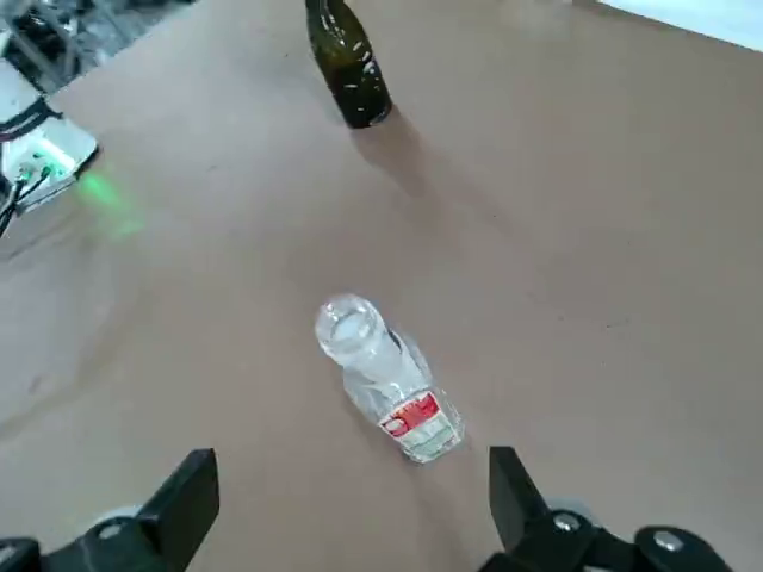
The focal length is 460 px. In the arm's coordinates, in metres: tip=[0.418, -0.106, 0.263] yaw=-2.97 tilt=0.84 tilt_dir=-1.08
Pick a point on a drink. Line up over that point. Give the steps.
Drink: at (382, 377)
Going straight down, the gripper lands at: (488, 562)
Offset right in the image ≈ -0.030 m
Offset up in the image ≈ 0.085 m
Image right, in the arm's axes = (cos(yaw), sin(yaw)) = (cos(-2.97), sin(-2.97)) = (-0.985, -0.171)
Image up, in the arm's axes = (-sin(yaw), cos(yaw)) = (0.171, -0.985)
Move = offset right × image right + offset up × image up = -0.030 × (-0.985, -0.171) + 0.085 × (0.171, -0.985) = (0.044, -0.079) m
Target = tip + move = (0.418, -0.106) + (0.044, -0.079) = (0.462, -0.185) m
Distance to move = √(0.044² + (-0.079)²) = 0.090 m
Lined up to begin with (within 0.02 m)? 0.090 ≥ 0.02, so no
